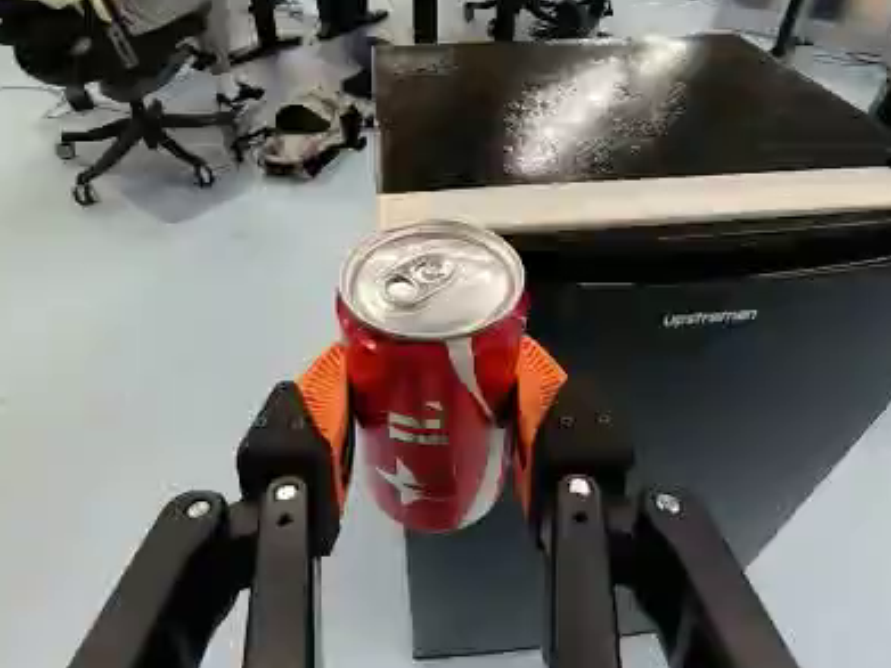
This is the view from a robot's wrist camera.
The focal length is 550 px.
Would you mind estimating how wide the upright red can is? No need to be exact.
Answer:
5 centimeters
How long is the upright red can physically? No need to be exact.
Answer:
11 centimeters
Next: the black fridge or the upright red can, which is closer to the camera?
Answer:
The upright red can
